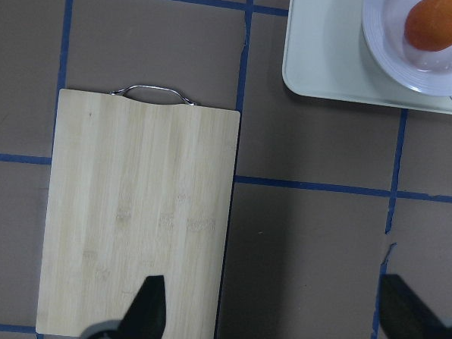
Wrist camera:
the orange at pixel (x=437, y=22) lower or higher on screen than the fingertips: Higher
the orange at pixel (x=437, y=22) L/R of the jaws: Right
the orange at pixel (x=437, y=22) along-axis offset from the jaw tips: 30.6 centimetres
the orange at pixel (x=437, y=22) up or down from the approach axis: Up
